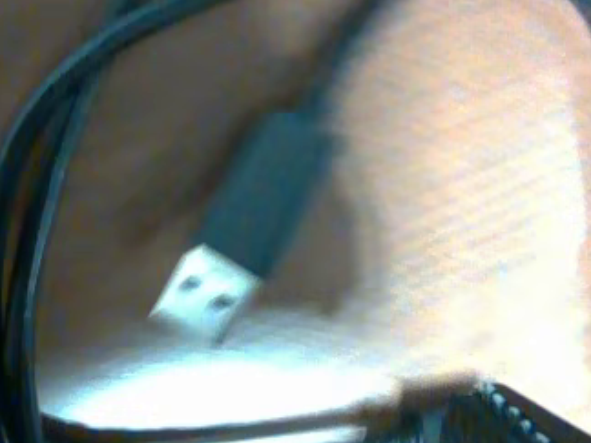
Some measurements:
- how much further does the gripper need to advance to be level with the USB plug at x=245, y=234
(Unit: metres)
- roughly 0.019 m
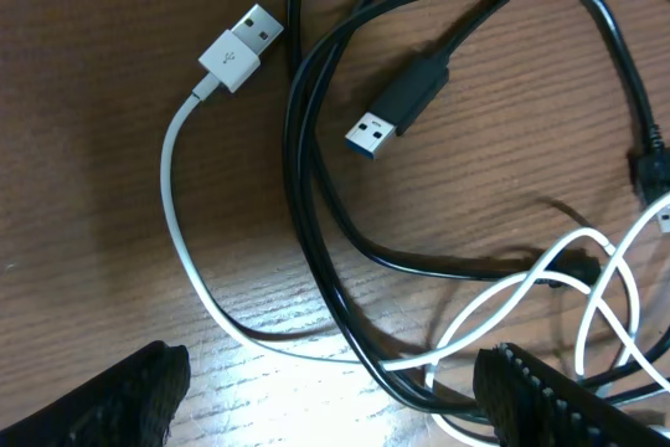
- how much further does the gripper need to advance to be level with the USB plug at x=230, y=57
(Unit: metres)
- roughly 0.061 m
